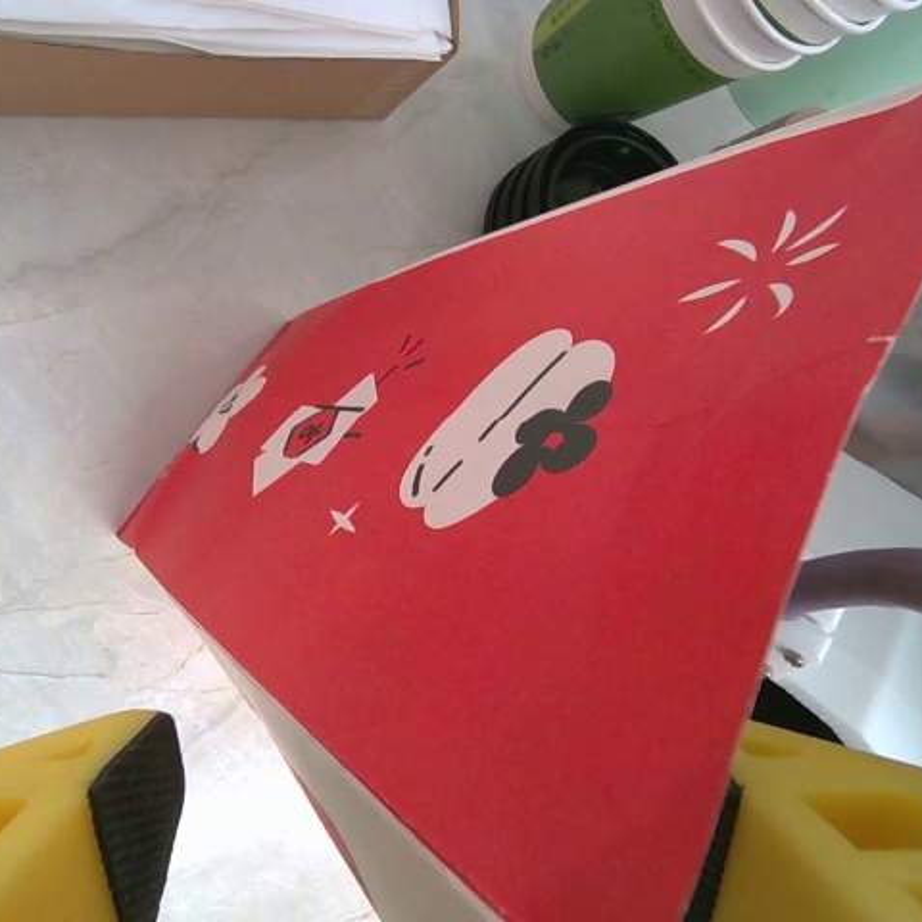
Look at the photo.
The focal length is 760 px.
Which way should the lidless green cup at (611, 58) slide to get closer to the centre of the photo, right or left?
left
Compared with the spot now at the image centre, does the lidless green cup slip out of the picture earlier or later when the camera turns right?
later
